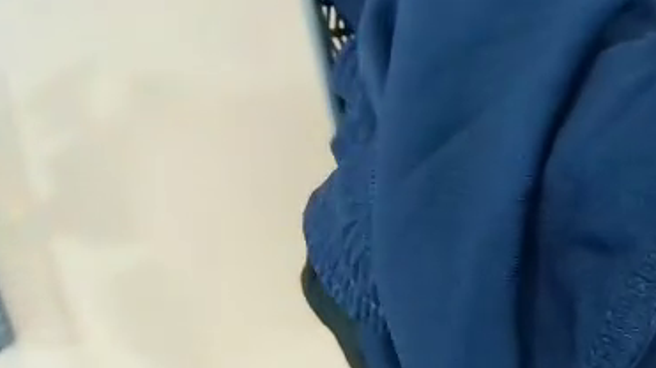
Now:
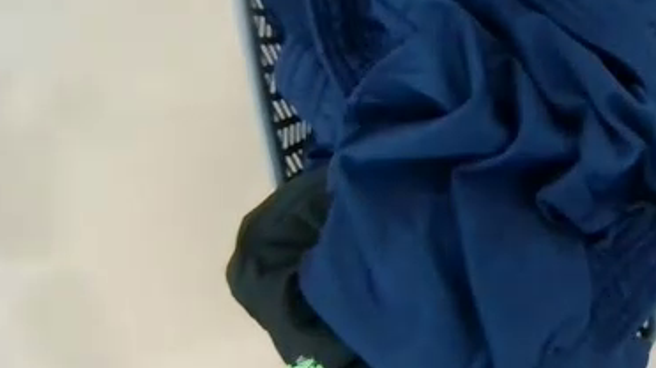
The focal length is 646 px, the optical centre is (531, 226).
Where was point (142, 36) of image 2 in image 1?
[217, 28]
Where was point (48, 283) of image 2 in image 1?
[133, 274]
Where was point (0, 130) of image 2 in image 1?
[81, 123]
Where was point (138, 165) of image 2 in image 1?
[218, 159]
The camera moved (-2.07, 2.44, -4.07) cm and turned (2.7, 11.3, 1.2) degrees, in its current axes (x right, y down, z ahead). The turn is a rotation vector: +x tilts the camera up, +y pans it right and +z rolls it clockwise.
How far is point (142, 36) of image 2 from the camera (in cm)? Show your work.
In image 1: (217, 28)
Lens distortion: too large to triangulate
Estimated depth: about 44.8 cm
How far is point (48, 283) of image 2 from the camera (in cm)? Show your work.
In image 1: (133, 274)
Lens distortion: too large to triangulate
Estimated depth: about 49.9 cm
